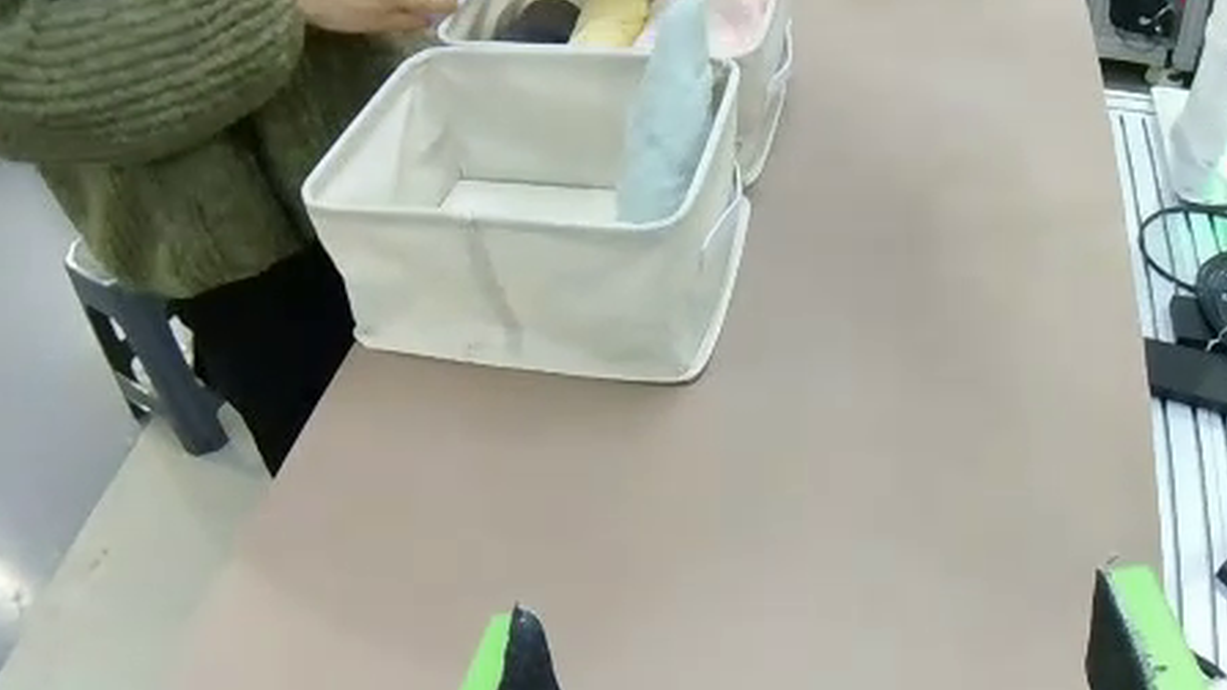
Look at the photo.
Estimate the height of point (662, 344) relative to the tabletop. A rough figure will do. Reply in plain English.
Point (662, 344) is 4 centimetres above the tabletop.
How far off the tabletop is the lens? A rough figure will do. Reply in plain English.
The lens's height over the tabletop is 53 centimetres.
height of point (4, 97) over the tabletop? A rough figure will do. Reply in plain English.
Measured up from the tabletop, point (4, 97) is at 29 centimetres.
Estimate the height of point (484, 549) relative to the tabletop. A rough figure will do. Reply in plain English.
Point (484, 549) is 0 centimetres above the tabletop.
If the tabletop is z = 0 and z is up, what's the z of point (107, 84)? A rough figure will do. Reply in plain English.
Measured up from the tabletop, point (107, 84) is at 27 centimetres.
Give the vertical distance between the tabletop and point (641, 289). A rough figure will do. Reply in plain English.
Point (641, 289) is 9 centimetres above the tabletop.
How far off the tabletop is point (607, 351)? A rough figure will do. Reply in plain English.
Measured up from the tabletop, point (607, 351) is at 3 centimetres.
